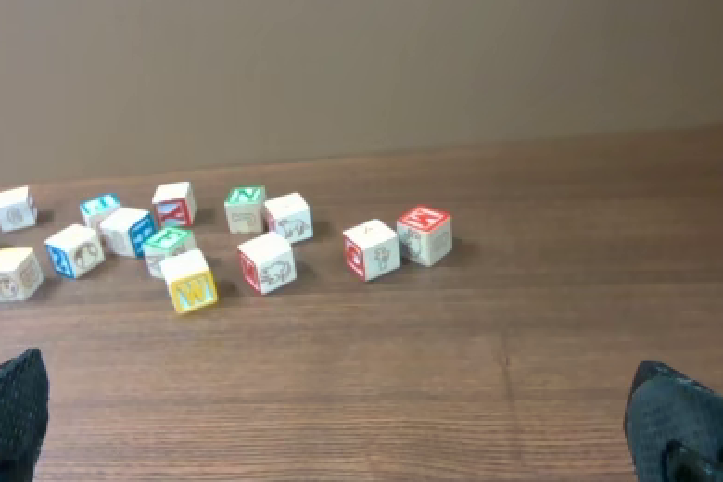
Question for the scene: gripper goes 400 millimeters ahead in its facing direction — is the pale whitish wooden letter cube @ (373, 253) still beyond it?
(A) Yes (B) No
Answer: (B)
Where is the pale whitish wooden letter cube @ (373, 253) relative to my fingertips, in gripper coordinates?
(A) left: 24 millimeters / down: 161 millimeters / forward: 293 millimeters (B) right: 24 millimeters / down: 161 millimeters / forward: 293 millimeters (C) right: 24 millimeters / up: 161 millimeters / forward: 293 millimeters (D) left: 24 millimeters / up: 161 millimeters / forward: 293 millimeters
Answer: (B)
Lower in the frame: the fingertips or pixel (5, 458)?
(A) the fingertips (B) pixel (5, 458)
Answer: (B)
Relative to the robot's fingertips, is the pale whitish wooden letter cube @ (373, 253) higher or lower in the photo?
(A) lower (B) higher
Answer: (B)
